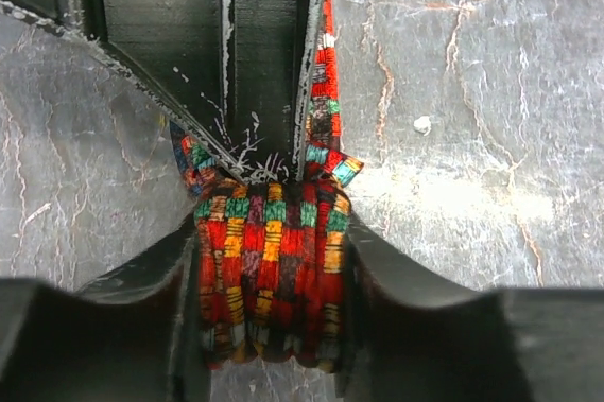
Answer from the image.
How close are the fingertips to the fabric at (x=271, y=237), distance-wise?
Something like 4.6 cm.
